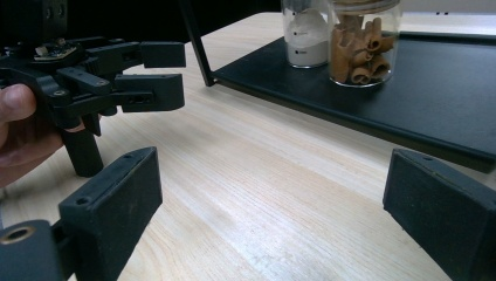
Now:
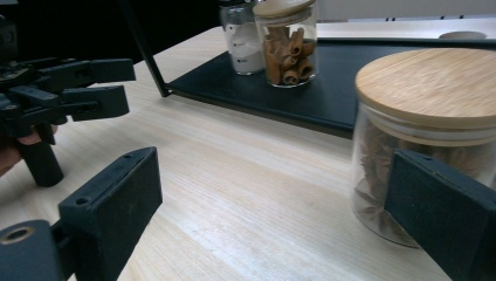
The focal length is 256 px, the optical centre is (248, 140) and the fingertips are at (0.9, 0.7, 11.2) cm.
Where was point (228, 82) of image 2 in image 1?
[283, 75]
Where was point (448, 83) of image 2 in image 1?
out of view
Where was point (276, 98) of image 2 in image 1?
[341, 99]
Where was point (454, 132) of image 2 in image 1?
out of view
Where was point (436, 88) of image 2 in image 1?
out of view
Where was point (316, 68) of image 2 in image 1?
[392, 67]
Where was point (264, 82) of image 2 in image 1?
[326, 78]
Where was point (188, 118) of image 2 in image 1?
[238, 114]
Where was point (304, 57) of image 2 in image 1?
[379, 54]
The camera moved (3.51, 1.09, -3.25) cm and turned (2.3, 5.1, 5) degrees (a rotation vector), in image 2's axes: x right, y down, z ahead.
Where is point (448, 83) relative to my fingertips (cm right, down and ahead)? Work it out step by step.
In image 1: out of view, so can't triangulate
Depth by eye: about 11.7 cm
Right of the camera: about 9.3 cm
Down from the camera: about -2.7 cm
From the fingertips = (right, down, depth) - fingertips = (9.3, -2.7, 11.7) - (0.9, 0.7, 11.2) = (8.4, -3.4, 0.5) cm
Between the fingers? no
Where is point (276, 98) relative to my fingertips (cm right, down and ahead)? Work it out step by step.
In image 1: (341, 99)
Lens distortion: small
Without the rotation = (341, 99) rotated by (-2.3, -5.1, -5) degrees = (312, 104)
Parallax in x = 312 - 276 = 36 px
Pixels from centre = 312 - 248 = 64 px
Depth = (focal length * move right - pixels from centre * move ahead) / parallax = (256 * 3.51 - 64 * (-3.25)) / 36 = (898.56 - (-208)) / 36 = 1106.56 / 36 = 30.7 cm
Right of the camera = (x - centre x) * depth / focal length = (276 - 248) * 30.7 / 256 = 3.4 cm
Down from the camera = (y - centre y) * depth / focal length = (98 - 140) * 30.7 / 256 = -5.0 cm
From the fingertips = (right, down, depth) - fingertips = (3.4, -5.0, 30.7) - (0.9, 0.7, 11.2) = (2.5, -5.7, 19.5) cm
Between the fingers? no
